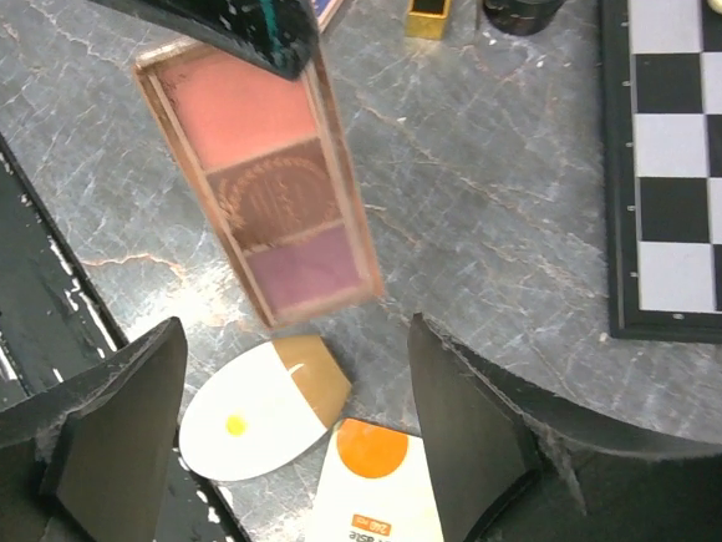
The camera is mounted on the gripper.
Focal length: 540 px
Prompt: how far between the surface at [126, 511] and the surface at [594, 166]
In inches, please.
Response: That's roughly 12.2 inches.

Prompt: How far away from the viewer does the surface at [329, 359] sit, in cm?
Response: Its depth is about 28.8 centimetres.

